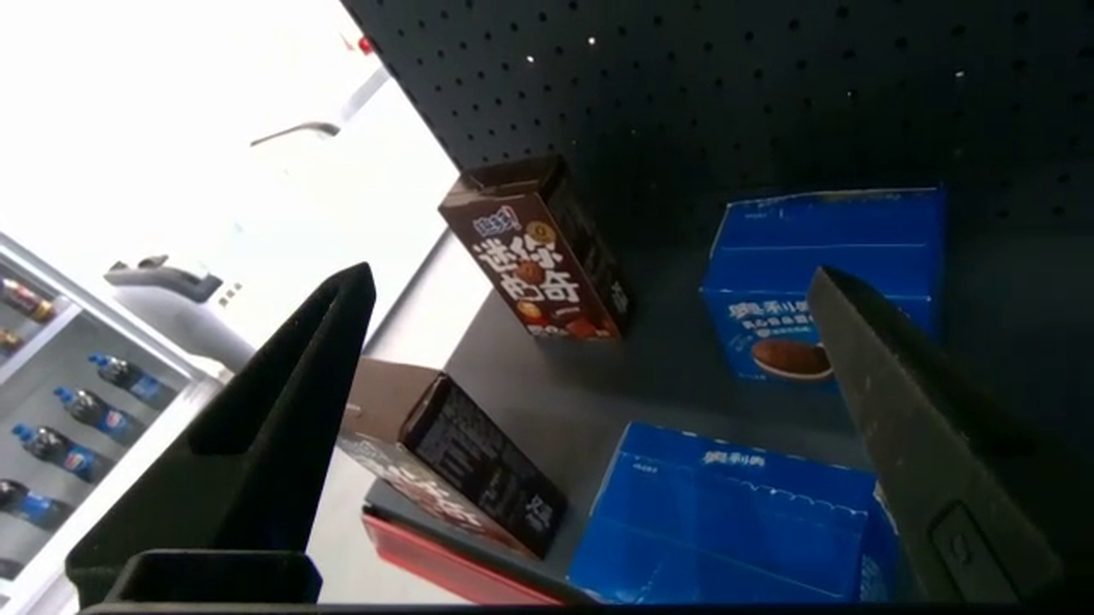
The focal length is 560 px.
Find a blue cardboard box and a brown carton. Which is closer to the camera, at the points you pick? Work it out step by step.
Blue cardboard box: at (730, 523), depth ≈ 21.9 cm
Brown carton: at (510, 210), depth ≈ 36.7 cm
Compare the depths: 21.9 < 36.7
Answer: blue cardboard box
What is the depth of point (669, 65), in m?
0.357
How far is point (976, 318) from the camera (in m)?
0.325
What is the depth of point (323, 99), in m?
2.297
